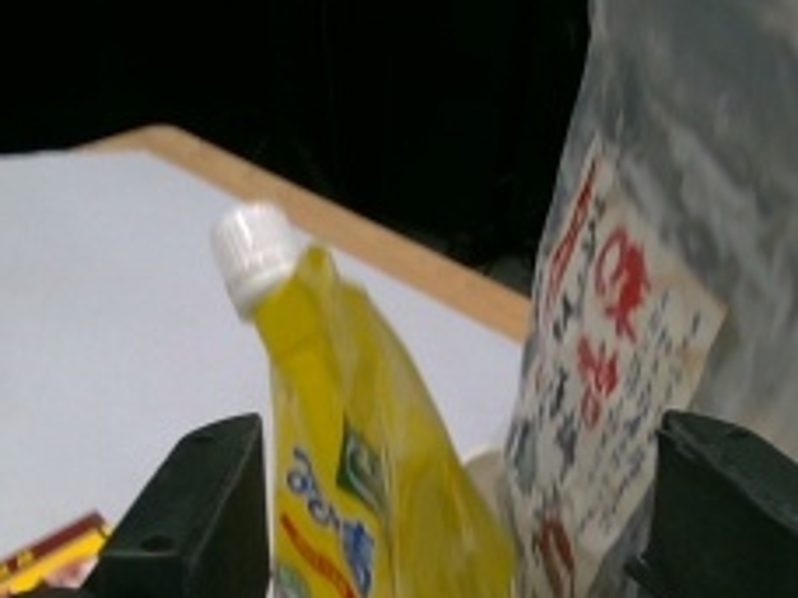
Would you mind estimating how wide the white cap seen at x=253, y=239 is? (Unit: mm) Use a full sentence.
To fit around the white cap seen at x=253, y=239, the fingers should spread 19 millimeters.
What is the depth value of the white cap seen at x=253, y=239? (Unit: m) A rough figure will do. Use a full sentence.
The z-distance from the camera to the white cap seen at x=253, y=239 is 0.18 meters.
